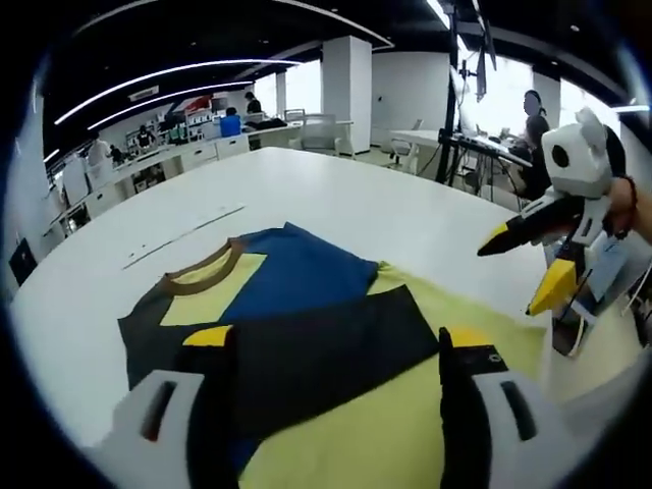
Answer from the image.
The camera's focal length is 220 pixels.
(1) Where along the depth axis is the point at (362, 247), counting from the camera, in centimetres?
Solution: 30.5 centimetres
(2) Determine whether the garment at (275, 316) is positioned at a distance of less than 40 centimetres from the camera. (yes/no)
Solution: Yes
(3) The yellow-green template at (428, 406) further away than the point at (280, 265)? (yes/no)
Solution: No
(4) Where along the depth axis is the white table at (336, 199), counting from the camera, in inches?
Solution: 17.5 inches
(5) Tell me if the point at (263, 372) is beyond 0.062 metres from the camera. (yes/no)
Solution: Yes
